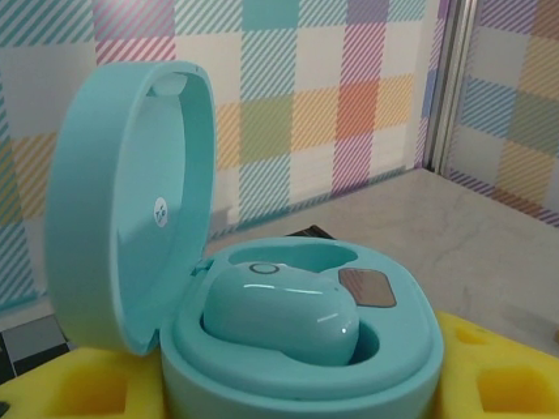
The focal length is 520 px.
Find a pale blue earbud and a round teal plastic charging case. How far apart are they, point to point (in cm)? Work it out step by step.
Pale blue earbud: at (294, 311), depth: about 6.3 cm
Round teal plastic charging case: at (378, 415), depth: about 5.6 cm
Gap across the image: about 1.3 cm
Depth gap = 6.3 - 5.6 = 0.7 cm
Straight-line distance = sqrt(gap across the image^2 + depth gap^2) = sqrt(1.3^2 + 0.7^2) = 1.5 cm
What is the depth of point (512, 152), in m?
0.862
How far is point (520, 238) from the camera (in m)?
0.711
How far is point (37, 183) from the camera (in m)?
0.516
